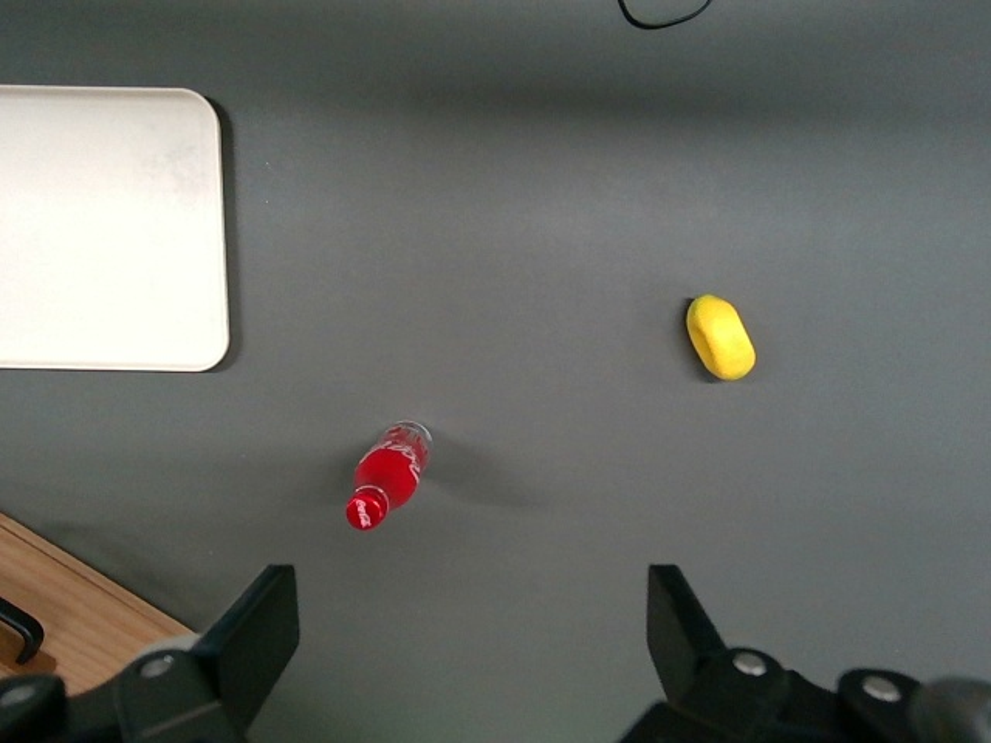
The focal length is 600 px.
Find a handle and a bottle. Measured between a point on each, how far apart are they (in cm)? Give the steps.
Handle: pixel (25, 626), depth ≈ 50.0 cm
Bottle: pixel (387, 475), depth ≈ 47.4 cm
Difference across the image ≈ 33.9 cm
Depth difference = 50.0 - 47.4 = 2.6 cm
Distance = sqrt(difference across the image^2 + depth difference^2) = sqrt(33.9^2 + 2.6^2) = 34.0 cm
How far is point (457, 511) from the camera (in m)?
0.62
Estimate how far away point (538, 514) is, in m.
0.62
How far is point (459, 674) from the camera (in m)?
0.65
